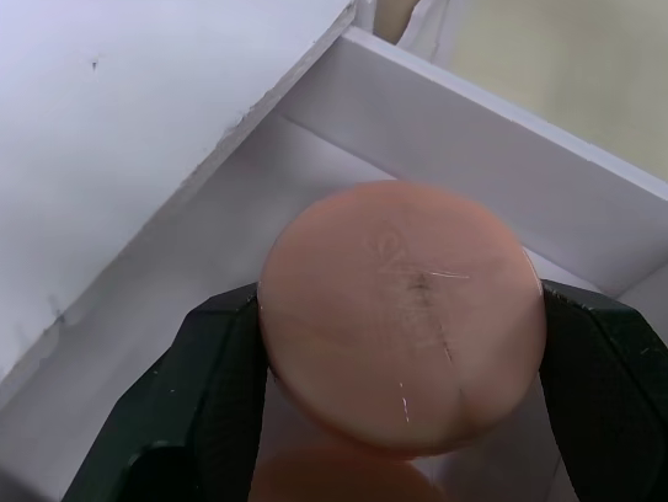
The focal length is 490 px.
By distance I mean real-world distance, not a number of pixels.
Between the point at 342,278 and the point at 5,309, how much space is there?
5.4 cm

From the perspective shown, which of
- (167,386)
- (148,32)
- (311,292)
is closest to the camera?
(167,386)

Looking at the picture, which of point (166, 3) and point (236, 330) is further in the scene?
point (166, 3)

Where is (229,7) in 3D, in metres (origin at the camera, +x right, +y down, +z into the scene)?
(-0.025, -0.058, 0.116)

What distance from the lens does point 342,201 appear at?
92 mm

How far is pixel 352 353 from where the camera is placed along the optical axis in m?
0.078

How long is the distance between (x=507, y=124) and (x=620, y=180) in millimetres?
29

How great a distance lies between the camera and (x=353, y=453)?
8.7 cm

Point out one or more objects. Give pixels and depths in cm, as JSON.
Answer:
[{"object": "round matte sponge", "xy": [401, 316], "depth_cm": 8.1}]

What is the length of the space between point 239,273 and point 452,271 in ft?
0.221

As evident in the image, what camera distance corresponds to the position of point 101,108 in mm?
99

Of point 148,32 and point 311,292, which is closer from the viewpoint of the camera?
point 311,292

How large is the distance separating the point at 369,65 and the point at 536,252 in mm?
70

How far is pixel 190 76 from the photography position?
10.4 cm

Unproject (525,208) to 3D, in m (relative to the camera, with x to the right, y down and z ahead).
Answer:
(0.052, -0.012, 0.129)

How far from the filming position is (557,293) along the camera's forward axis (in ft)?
0.272

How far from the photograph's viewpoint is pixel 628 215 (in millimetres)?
114

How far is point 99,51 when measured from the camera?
10.7 centimetres
